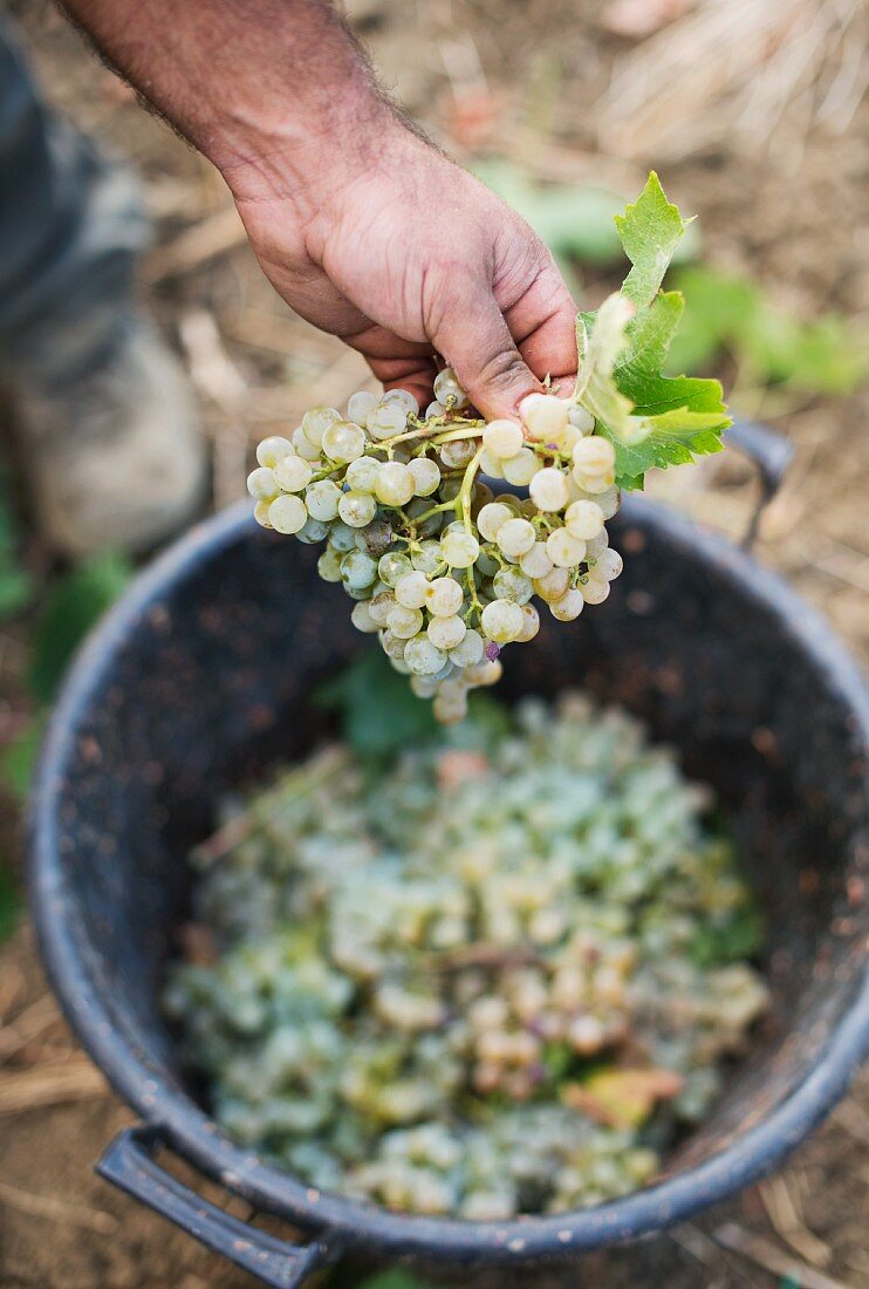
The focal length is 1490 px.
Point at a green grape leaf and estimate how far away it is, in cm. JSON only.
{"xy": [644, 352], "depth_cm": 52.1}
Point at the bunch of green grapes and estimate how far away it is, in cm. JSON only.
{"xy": [449, 525], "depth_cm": 54.3}
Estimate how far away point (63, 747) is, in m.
0.744
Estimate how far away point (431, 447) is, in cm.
54.8
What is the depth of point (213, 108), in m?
0.617
